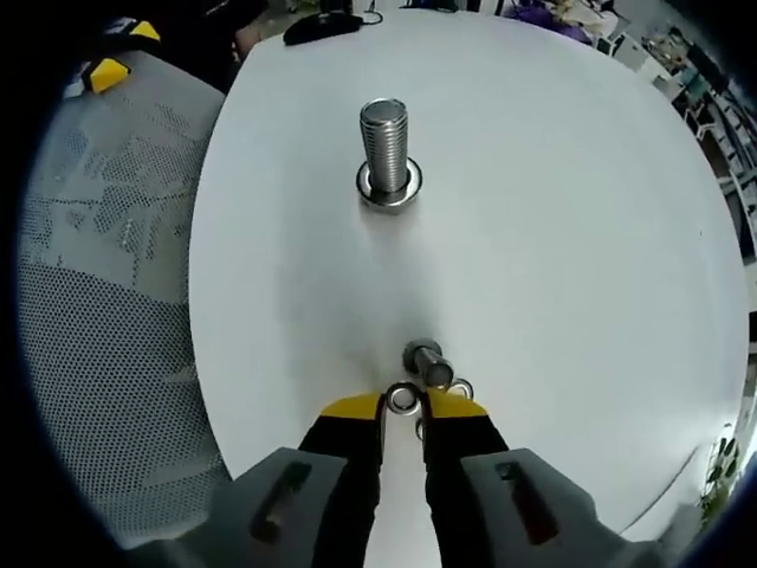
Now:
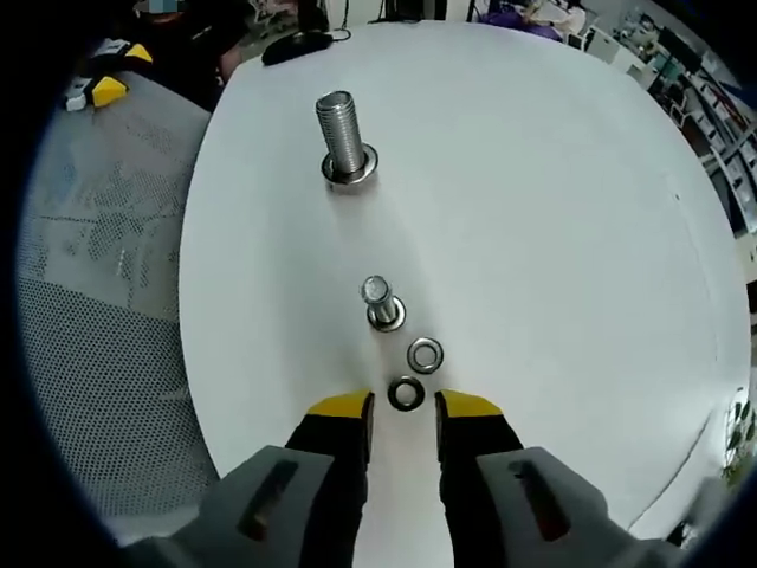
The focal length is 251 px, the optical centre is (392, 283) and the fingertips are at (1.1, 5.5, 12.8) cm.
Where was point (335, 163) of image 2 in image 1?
[373, 179]
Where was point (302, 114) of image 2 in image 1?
[326, 102]
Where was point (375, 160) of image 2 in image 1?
[419, 179]
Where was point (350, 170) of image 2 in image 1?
[390, 190]
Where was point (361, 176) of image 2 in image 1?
[402, 198]
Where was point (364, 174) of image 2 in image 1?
[406, 196]
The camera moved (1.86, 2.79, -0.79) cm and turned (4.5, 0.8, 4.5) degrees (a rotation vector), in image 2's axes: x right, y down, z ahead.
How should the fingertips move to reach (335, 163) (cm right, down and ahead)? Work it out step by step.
In image 1: (373, 179)
Lens distortion: too large to triangulate
Depth by eye ≈ 13.9 cm
Right of the camera ≈ -3.5 cm
Down from the camera ≈ -7.4 cm
From the fingertips = (right, down, depth) - fingertips = (-3.5, -7.4, 13.9) - (1.1, 5.5, 12.8) = (-4.6, -12.9, 1.1) cm
Between the fingers? no
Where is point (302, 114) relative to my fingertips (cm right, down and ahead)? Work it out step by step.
In image 1: (326, 102)
Lens distortion: too large to triangulate
Depth by eye ≈ 18.9 cm
Right of the camera ≈ -8.7 cm
Down from the camera ≈ -16.3 cm
From the fingertips = (right, down, depth) - fingertips = (-8.7, -16.3, 18.9) - (1.1, 5.5, 12.8) = (-9.8, -21.8, 6.1) cm
Between the fingers? no
